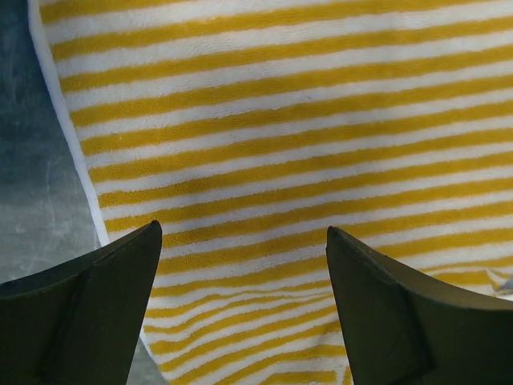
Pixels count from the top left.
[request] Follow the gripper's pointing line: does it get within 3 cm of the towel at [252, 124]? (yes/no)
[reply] Yes.
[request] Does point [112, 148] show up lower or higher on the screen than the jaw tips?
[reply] Higher.
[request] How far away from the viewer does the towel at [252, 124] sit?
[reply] 18.0 cm.
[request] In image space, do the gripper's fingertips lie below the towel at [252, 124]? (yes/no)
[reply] Yes.
